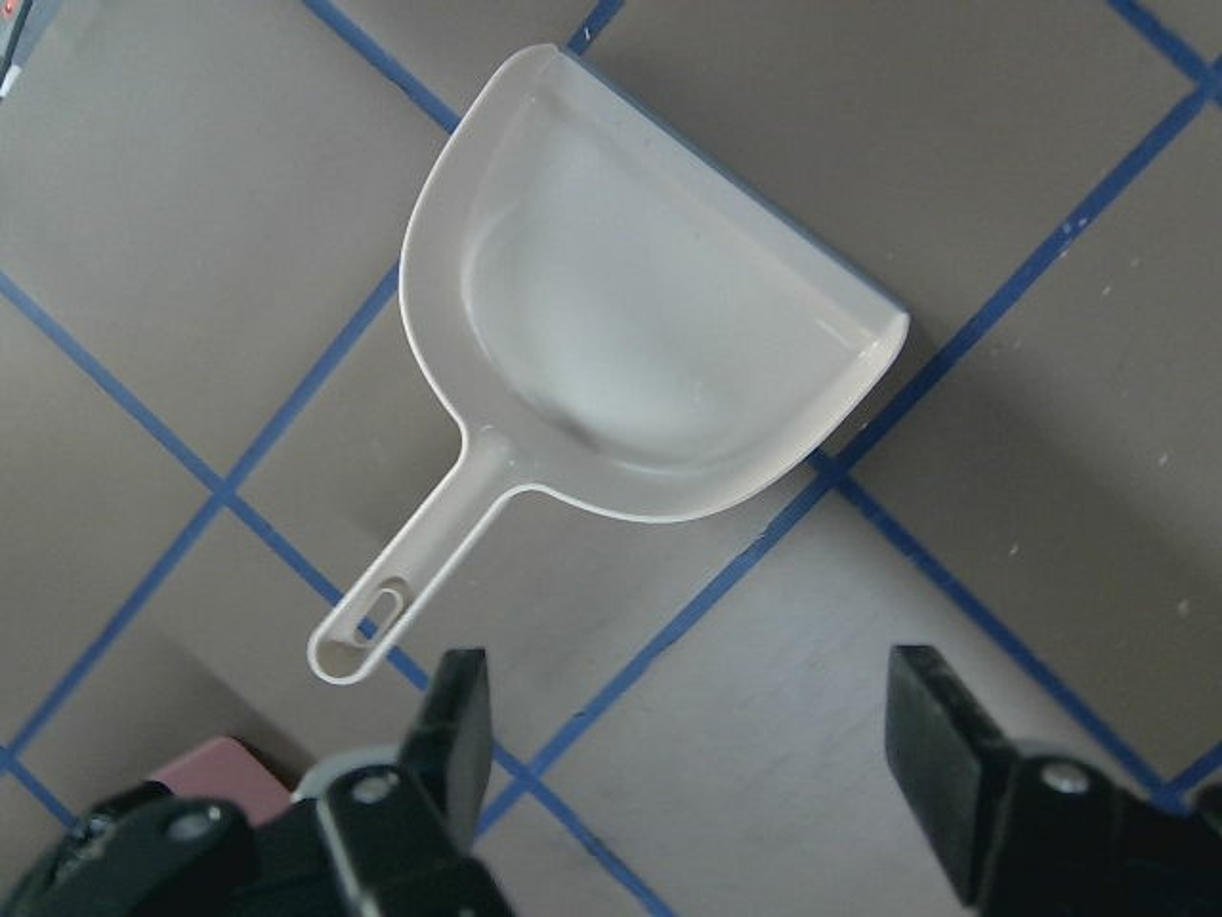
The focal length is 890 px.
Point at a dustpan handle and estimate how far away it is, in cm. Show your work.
Position in the image: (354, 639)
Endpoints: (324, 680), (508, 443)
Size in pixels = sqrt((508 - 324)^2 + (680 - 443)^2) = 300 px
True size: about 14.5 cm
Distance from the camera = focal length * true size / size in pixels = 890 * 14.5 / 300 = 43.0 cm
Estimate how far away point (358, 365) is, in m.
0.480
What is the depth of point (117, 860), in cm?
9.0
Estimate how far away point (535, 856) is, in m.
0.509
